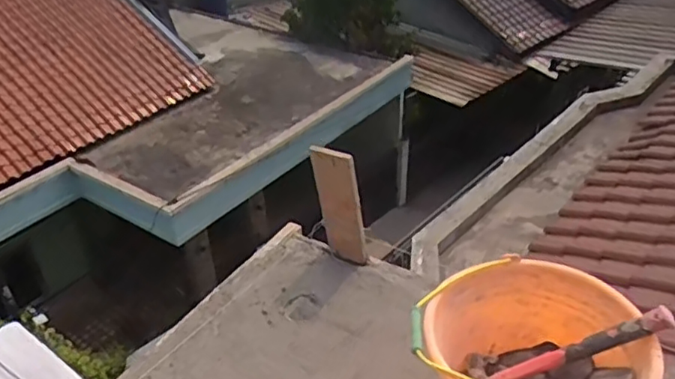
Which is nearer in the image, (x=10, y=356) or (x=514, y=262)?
(x=10, y=356)

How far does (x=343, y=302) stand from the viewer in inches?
45.50

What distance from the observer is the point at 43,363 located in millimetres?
661

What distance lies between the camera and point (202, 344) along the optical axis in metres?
1.059

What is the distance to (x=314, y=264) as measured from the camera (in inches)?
48.21

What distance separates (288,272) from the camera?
3.974 feet

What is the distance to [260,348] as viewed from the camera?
1063mm

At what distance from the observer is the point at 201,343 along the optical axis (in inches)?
41.86

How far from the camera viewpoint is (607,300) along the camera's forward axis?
2.856 feet

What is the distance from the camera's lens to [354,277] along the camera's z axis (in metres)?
1.194

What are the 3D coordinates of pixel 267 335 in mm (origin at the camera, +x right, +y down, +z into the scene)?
(-128, 266, 1091)

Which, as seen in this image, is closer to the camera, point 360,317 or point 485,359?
point 485,359

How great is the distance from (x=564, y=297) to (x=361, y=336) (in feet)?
1.197

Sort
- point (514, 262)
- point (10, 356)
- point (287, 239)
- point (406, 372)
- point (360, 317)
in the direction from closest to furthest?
point (10, 356) < point (514, 262) < point (406, 372) < point (360, 317) < point (287, 239)

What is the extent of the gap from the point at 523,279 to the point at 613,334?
149 millimetres

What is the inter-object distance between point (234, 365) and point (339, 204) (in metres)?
0.360

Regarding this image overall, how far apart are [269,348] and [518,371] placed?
42.9 centimetres

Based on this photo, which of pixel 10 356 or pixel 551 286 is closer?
pixel 10 356

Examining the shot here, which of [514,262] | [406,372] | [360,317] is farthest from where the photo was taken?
[360,317]

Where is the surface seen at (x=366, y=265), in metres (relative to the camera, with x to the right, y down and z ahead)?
(0.059, 0.155, 1.220)

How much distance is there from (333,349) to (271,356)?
111 millimetres

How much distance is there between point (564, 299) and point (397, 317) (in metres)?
0.318

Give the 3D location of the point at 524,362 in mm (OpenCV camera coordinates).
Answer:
(278, 257, 888)
